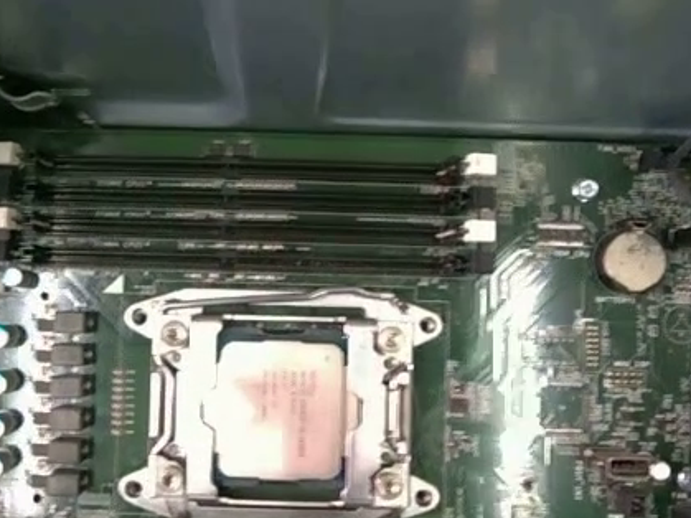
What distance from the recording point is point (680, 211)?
230mm

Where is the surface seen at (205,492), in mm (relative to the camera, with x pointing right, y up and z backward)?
(-44, -73, -199)

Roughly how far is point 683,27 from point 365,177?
0.10m

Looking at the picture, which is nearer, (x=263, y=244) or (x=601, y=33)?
(x=601, y=33)

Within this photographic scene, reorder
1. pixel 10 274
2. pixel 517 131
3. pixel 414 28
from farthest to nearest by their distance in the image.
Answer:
pixel 517 131, pixel 10 274, pixel 414 28

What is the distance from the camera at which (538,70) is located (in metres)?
0.17

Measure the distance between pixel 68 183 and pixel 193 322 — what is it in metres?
0.06

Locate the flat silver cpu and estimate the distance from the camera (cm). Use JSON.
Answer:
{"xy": [277, 409], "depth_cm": 20.2}

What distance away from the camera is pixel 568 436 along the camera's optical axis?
0.22m

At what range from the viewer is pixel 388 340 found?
211mm

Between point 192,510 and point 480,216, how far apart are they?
13.0cm

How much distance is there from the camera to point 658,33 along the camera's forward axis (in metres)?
0.15

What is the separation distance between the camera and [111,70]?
0.18 meters

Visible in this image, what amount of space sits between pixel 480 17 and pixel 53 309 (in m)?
0.15

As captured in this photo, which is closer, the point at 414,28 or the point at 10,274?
the point at 414,28

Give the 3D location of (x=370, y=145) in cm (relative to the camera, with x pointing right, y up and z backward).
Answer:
(0.8, 3.7, -21.9)

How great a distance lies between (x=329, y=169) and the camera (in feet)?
0.71

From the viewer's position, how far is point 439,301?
219 mm
